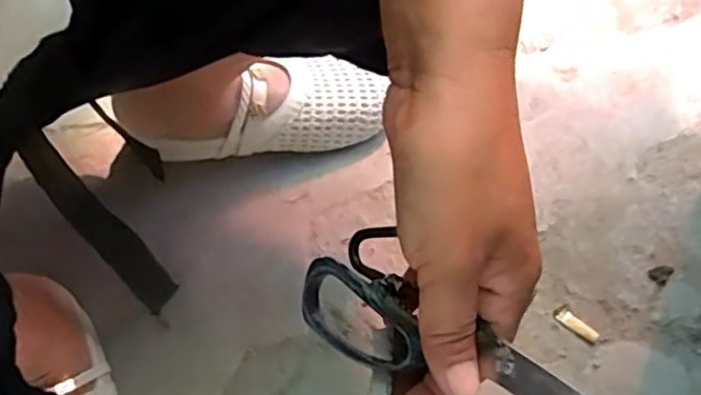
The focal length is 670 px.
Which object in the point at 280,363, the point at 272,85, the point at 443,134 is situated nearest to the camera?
the point at 443,134

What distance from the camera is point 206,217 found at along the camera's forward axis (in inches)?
24.74

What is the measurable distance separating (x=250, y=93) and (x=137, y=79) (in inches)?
5.14

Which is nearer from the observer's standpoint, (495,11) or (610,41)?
(495,11)

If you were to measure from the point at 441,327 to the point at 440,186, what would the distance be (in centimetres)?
5.5

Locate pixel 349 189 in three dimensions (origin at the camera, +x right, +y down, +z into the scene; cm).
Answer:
(0.0, -0.5, 63.5)

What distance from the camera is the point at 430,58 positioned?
0.769 ft

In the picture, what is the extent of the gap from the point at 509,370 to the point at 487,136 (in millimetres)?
88

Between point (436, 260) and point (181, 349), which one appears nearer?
point (436, 260)

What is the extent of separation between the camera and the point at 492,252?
0.24m

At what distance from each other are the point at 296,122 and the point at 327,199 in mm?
74

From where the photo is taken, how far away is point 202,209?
63.4 cm

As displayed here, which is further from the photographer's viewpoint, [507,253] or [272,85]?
[272,85]

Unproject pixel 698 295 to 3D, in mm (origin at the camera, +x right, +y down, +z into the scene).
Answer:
(291, 82, 531)

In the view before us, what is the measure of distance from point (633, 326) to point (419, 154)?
37.8 cm

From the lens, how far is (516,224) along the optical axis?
239 mm

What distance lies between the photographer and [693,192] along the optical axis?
0.58 meters

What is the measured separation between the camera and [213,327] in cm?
57.1

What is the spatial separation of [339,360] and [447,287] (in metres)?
0.33

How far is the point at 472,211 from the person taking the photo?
0.746 ft

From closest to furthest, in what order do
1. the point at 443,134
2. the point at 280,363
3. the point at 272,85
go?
the point at 443,134 < the point at 280,363 < the point at 272,85

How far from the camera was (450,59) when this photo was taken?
0.23 metres

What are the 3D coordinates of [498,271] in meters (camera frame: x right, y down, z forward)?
(0.056, 0.028, 0.246)
